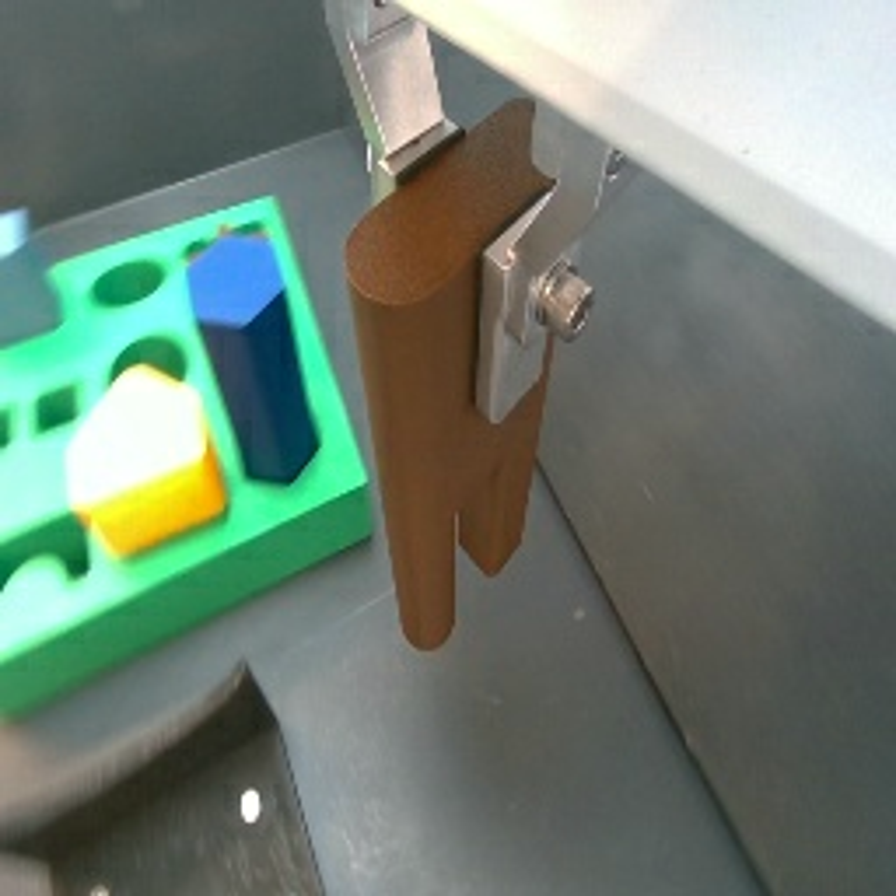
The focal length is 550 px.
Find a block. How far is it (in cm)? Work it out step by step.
Pixel: (239, 295)
Edges: (213, 368), (295, 349)
Apparent size = √((295 - 213)² + (368 - 349)²) = 84 px
Actual size ≈ 4.0 cm
Depth = focal length × actual size / apparent size = 550 × 4.0 / 84 = 26.2 cm
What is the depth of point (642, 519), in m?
0.338
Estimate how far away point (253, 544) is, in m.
0.317
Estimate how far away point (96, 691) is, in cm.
31.9
